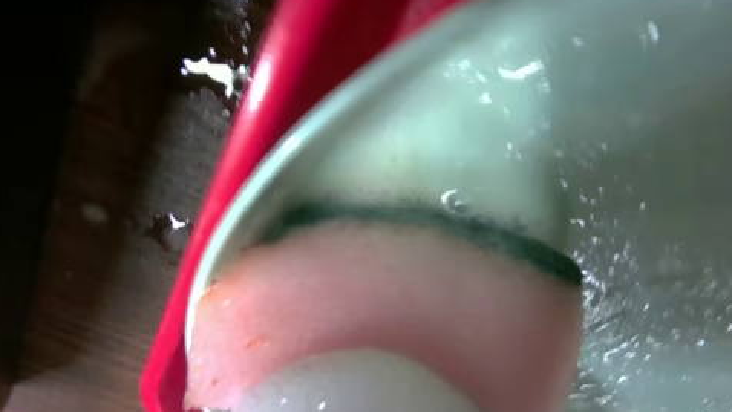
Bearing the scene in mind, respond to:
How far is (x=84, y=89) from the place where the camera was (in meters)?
0.08

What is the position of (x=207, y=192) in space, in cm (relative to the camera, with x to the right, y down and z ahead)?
(-2.9, -0.3, 9.2)

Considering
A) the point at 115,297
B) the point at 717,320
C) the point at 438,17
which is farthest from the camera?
the point at 115,297

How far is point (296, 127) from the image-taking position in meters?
0.07

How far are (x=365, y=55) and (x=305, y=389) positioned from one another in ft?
0.16

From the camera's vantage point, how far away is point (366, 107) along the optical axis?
0.07m

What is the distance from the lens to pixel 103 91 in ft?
0.27

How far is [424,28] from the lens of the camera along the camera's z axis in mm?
65

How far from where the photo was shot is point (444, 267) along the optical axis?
0.08 metres

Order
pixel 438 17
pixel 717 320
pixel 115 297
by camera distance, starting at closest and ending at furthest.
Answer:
1. pixel 438 17
2. pixel 717 320
3. pixel 115 297

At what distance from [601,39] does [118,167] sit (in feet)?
0.27

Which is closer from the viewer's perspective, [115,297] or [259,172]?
[259,172]

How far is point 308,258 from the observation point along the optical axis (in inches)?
3.12

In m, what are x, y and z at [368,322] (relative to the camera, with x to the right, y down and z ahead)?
(0.000, 0.018, 0.076)

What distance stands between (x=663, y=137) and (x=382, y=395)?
5.4 centimetres

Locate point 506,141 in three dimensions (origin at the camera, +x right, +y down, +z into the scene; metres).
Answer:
(0.020, -0.009, 0.072)

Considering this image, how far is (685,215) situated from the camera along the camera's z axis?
0.07m

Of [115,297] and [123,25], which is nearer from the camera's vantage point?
[123,25]

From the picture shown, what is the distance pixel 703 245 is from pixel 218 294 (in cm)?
7.9

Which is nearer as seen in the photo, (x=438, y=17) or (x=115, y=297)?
(x=438, y=17)

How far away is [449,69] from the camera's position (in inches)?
2.63
